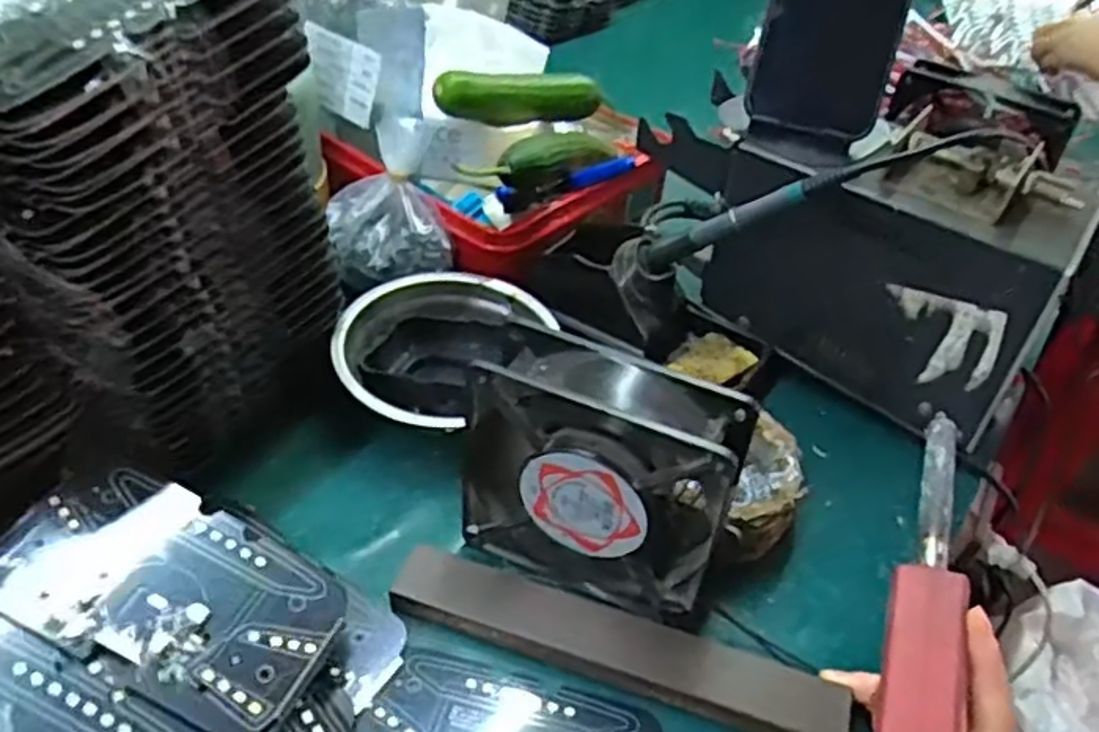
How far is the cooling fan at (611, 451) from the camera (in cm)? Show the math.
Endpoints: (467, 384), (739, 474)
Actual size ≈ 13.2 cm
Apparent size = √((739 - 467)² + (474 - 384)²) = 287 px
Focal length ≈ 880 px
Distance = focal length × actual size / apparent size = 880 × 13.2 / 287 = 40.5 cm
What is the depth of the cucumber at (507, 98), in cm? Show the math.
Endpoints: (432, 97), (602, 102)
Actual size ≈ 11.6 cm
Apparent size = √((602 - 432)² + (102 - 97)²) = 170 px
Distance = focal length × actual size / apparent size = 880 × 11.6 / 170 = 60.0 cm
